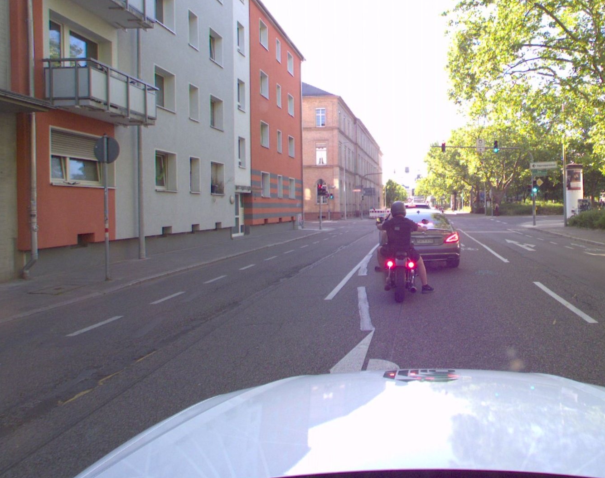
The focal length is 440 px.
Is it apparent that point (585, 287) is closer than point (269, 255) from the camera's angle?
Yes

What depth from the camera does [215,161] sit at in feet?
64.5

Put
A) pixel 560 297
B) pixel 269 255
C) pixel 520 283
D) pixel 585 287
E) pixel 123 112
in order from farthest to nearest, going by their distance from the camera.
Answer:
pixel 269 255 > pixel 123 112 > pixel 520 283 > pixel 585 287 > pixel 560 297

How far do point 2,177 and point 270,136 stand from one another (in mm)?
16367

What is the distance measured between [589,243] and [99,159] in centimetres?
1678

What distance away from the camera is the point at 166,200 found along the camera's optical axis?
16.3m

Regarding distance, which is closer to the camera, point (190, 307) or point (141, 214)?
point (190, 307)

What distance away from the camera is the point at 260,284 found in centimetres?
967

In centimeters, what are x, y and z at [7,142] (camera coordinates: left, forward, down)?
(594, 1103, -209)

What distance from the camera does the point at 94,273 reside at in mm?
12327

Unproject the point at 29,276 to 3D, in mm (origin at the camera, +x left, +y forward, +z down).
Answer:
(5659, 11528, 723)

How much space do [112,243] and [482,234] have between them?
15387 mm

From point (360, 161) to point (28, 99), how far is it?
56.0m

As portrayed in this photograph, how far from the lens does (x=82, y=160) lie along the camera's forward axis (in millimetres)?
13580

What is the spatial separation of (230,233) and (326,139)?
1177 inches

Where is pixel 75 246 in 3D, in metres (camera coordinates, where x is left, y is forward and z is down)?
(5.50, 13.16, 0.12)

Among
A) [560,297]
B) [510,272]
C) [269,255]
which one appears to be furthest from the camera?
[269,255]

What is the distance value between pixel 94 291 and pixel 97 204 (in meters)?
3.95

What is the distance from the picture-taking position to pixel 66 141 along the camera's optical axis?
12759 mm

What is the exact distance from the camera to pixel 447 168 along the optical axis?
71.8m

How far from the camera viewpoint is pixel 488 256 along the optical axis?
11776 millimetres

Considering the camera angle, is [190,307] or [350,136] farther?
[350,136]

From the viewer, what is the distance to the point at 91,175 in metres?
14.0
